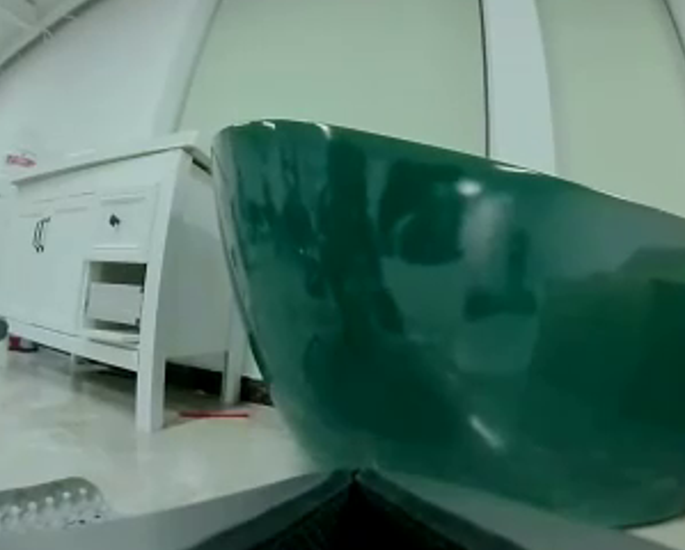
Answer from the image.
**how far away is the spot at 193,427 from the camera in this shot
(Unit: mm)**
Approx. 875 millimeters

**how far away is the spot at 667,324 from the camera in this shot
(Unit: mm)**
Approx. 396 millimeters

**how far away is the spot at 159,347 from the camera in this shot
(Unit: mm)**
Approx. 834 millimeters

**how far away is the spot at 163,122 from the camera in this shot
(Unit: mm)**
Approx. 1641 millimeters

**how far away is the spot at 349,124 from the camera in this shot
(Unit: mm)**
Approx. 1497 millimeters

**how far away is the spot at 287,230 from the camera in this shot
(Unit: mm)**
Approx. 494 millimeters

